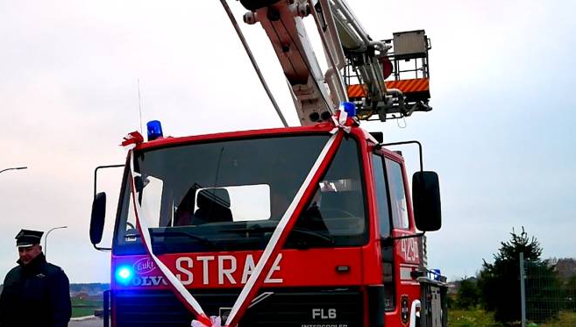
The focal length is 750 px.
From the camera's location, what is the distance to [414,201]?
5869mm

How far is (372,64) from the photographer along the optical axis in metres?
10.3

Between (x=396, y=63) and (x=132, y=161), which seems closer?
(x=132, y=161)

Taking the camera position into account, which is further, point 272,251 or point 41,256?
point 41,256

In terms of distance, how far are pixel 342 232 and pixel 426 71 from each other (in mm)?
8991

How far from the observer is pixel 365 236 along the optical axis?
5.38 m

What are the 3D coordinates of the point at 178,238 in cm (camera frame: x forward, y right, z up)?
(571, -85, -57)

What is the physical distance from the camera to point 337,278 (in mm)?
5261

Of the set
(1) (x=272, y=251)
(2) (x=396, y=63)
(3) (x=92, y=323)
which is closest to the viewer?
(1) (x=272, y=251)

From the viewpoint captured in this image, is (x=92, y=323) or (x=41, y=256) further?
(x=92, y=323)

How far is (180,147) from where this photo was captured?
20.4 feet

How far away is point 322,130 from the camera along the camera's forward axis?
5.84 meters

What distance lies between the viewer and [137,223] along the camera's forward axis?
19.6 ft

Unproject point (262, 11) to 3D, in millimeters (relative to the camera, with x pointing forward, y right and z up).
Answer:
(7629, -261, 1528)

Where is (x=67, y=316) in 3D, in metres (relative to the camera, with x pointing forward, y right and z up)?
(6.14, -1.85, -1.28)

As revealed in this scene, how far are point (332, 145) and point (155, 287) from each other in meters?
1.74

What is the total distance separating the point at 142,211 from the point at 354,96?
5.32m

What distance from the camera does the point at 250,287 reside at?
208 inches

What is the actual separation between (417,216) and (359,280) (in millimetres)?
875

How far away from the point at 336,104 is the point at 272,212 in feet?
9.96

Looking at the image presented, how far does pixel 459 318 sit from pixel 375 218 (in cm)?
1702

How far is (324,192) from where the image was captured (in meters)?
5.64

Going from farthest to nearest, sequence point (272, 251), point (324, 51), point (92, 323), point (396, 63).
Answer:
point (92, 323) > point (396, 63) > point (324, 51) > point (272, 251)
